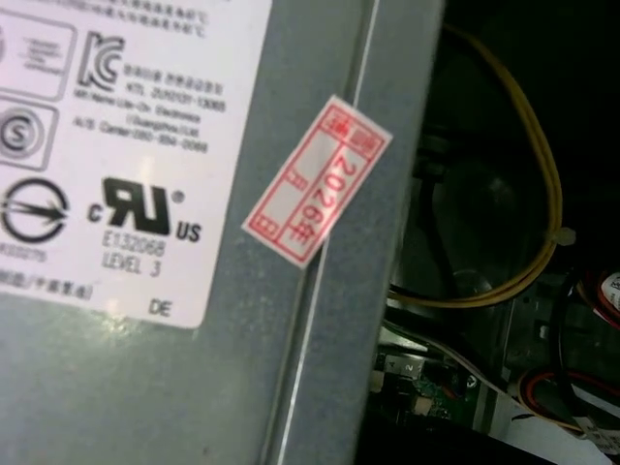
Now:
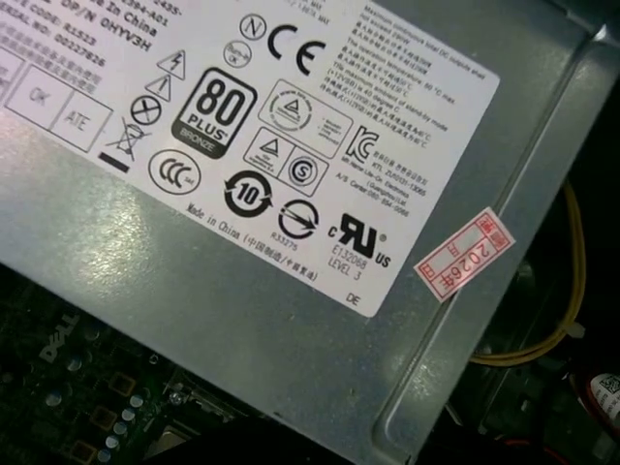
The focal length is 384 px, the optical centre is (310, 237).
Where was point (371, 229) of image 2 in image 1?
[155, 188]
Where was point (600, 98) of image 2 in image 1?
out of view
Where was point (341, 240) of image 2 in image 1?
[113, 222]
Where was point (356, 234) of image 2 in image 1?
[135, 205]
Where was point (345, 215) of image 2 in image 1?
[107, 181]
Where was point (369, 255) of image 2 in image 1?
[165, 231]
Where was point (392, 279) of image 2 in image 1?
[213, 256]
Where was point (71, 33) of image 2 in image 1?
out of view
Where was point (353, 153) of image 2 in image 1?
[90, 80]
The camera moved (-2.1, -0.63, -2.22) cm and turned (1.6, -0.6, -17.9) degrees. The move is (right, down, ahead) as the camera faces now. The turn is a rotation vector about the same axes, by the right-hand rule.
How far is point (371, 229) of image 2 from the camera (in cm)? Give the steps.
In image 1: (155, 188)
Lens distortion: small
Without the rotation = (155, 188) rotated by (-1.6, 0.6, 17.9) degrees = (181, 155)
Disparity in x = 181 − 371 = -190 px
Pixels from centre = 181 − 310 = -129 px
Depth = (focal length × move right − pixels from centre × move ahead) / disparity = (384 × (-2.1) − (-129) × (-2.22)) / (-190) = (-806.4 − 286.38) / (-190) = -1092.78 / (-190) = 5.8 cm
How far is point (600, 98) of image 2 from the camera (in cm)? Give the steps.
In image 1: out of view, so can't triangulate
Estimated depth ≈ 6.0 cm
